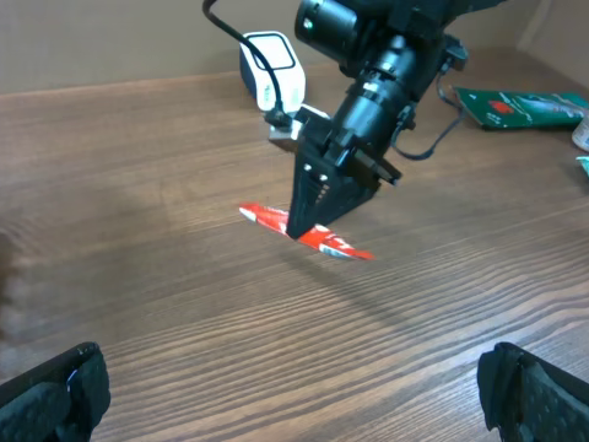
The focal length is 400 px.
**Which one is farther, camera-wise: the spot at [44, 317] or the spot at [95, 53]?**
spot at [95, 53]

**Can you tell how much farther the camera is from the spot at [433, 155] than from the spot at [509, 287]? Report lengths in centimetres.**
17.2

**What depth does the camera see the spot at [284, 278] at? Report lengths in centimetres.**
44.8

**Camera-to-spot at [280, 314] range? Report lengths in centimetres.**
41.6

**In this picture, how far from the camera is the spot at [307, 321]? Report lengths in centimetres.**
41.5

